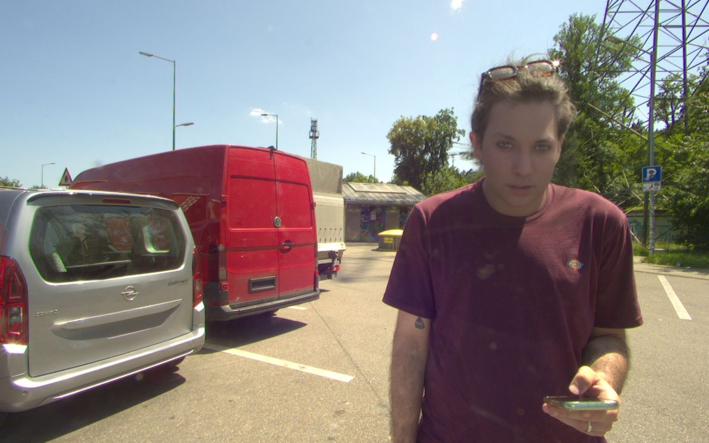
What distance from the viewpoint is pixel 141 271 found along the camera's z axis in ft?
10.7

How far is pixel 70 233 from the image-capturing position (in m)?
3.16

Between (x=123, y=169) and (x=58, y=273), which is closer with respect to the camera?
(x=58, y=273)

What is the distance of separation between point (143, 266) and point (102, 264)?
43 cm

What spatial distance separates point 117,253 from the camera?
3.14 metres

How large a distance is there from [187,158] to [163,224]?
180cm

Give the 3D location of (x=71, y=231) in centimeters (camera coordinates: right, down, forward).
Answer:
(-242, 8, 318)

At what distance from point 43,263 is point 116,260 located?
52cm

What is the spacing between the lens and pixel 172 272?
3593 millimetres

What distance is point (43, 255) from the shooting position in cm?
273

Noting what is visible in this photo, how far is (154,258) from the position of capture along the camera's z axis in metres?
3.73

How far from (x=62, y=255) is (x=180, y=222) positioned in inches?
39.3

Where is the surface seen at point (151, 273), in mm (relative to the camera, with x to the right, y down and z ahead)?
(-1859, 436, 3413)

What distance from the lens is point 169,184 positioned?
5.45m

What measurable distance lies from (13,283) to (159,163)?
3339 mm

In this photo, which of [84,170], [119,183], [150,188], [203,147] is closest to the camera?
[203,147]

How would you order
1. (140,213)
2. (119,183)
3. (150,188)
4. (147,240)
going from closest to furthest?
(140,213), (147,240), (150,188), (119,183)

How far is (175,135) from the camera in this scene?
2663 cm

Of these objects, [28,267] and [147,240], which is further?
[147,240]

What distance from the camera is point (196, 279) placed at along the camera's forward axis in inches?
147

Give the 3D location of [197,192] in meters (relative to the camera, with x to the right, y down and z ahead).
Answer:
(-2.15, -0.36, 5.07)

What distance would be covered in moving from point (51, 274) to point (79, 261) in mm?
315

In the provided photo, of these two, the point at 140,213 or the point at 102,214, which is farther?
the point at 140,213
